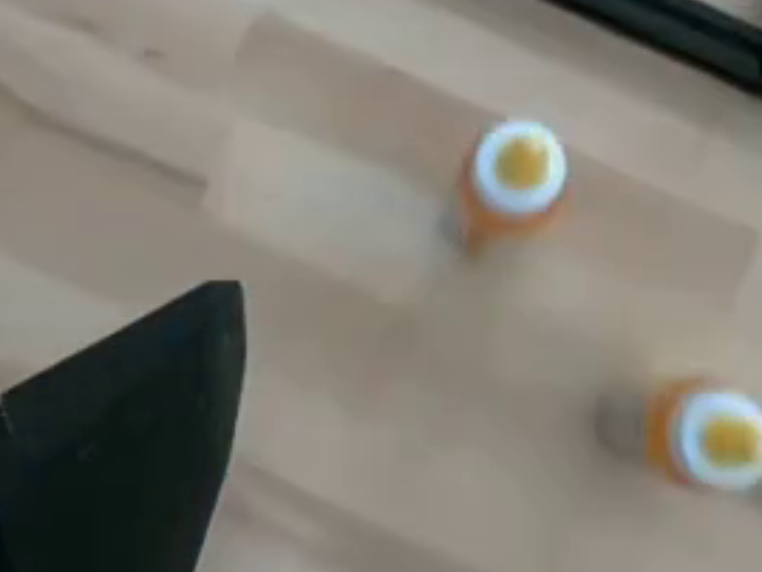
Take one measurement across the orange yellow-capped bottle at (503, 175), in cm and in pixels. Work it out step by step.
Actual size: about 3.3 cm
Edges: (487, 135), (526, 232)
Size in the image = sqrt((526 - 487)^2 + (232 - 135)^2) = 105 px
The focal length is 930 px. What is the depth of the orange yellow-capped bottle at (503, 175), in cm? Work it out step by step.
Depth = focal length * actual size / size in the image = 930 * 3.3 / 105 = 29.2 cm
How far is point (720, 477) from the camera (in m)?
0.26
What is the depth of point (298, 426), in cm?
34.7
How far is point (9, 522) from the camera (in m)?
0.06
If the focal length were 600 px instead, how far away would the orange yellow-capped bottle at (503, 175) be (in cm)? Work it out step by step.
Depth = focal length * actual size / size in the image = 600 * 3.3 / 105 = 18.9 cm
